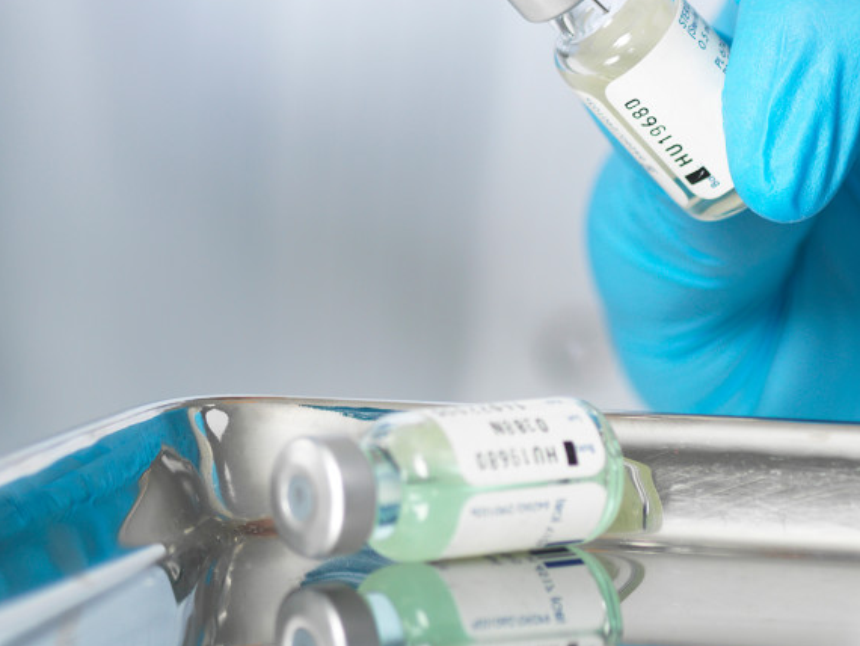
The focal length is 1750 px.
Prompt: Estimate the camera's range to the glass vial located at (453,480).
Response: 16.6 centimetres

Prompt: How far away from the viewer does the surface at (810,18) sit?
Response: 22.0 centimetres

Prompt: Does the surface at (697,394) fall at a range of less than 20 centimetres from the camera? Answer yes or no.
Response: no

Prompt: between the surface at (237,438) and the surface at (782,41) which is further from camera
Response: the surface at (782,41)

